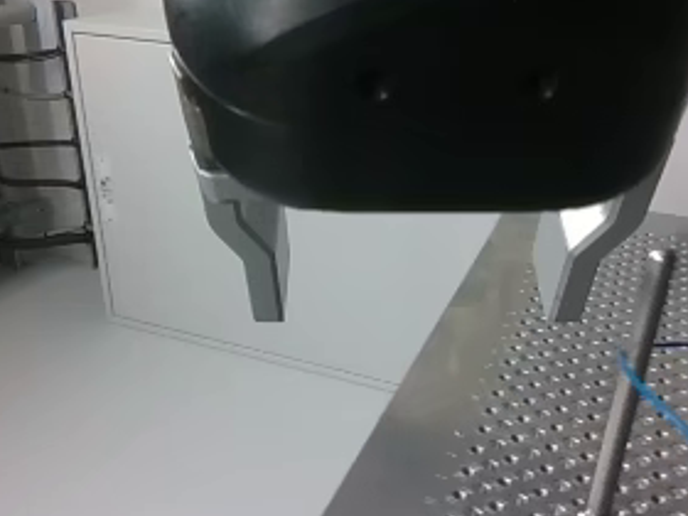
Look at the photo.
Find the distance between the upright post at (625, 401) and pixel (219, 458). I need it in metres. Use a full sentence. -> The straight-line distance between the upright post at (625, 401) and pixel (219, 458) is 1.15 m.
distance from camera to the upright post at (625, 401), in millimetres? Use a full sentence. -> The upright post at (625, 401) appears at a camera distance of 345 mm.
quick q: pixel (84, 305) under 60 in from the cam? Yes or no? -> No
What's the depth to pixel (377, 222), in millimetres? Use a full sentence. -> Pixel (377, 222) is at a depth of 1423 mm.
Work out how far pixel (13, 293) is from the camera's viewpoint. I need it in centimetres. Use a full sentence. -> Measured from the camera, pixel (13, 293) is 194 cm away.
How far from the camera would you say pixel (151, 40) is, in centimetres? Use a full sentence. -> The range from the camera to pixel (151, 40) is 145 cm.
